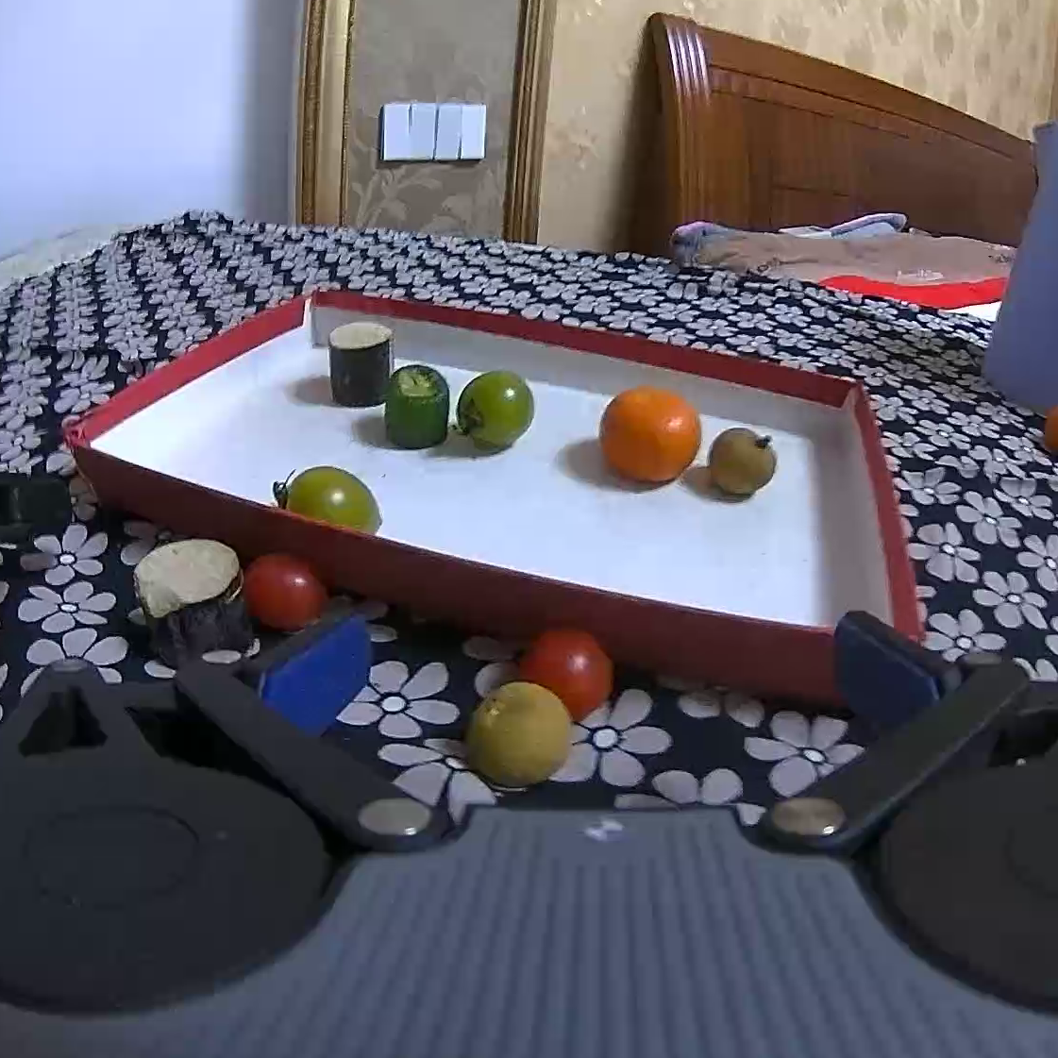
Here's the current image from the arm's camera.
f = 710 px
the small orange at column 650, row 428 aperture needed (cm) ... 4
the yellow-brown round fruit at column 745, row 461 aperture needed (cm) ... 3
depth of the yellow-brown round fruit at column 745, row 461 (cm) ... 29
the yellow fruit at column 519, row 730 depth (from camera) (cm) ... 16
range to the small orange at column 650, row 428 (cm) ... 29
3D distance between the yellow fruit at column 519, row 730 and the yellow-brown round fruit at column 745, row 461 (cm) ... 16
